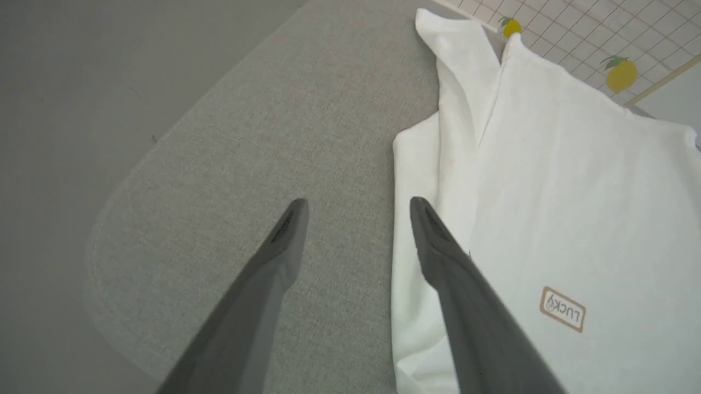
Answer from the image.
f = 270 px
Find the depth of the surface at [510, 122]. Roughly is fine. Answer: I'd say 26 cm.
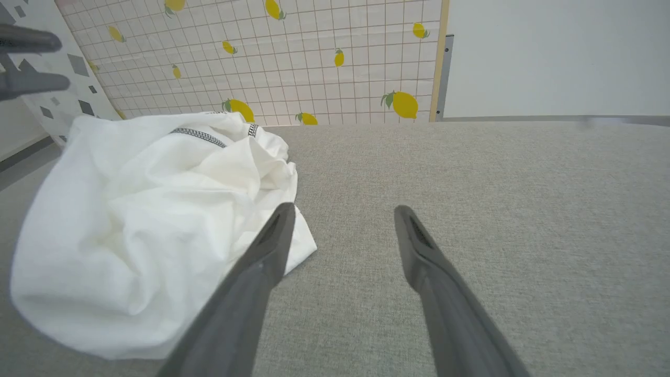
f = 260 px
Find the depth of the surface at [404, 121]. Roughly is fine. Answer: I'd say 86 cm.
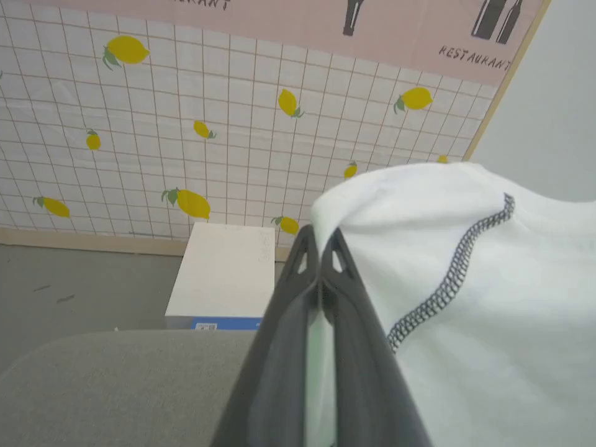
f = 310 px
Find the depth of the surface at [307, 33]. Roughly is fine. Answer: I'd say 55 cm.
